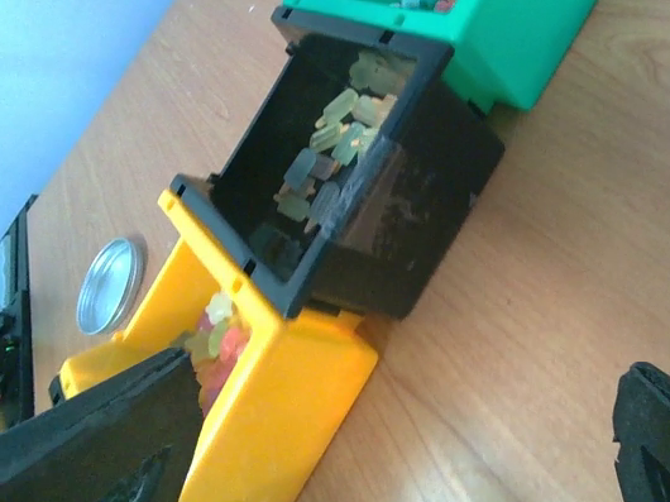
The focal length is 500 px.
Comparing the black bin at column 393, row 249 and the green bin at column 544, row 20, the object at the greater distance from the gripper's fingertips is the green bin.
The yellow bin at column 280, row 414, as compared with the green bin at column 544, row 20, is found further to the left in the image.
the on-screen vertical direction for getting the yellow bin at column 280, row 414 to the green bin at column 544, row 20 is up
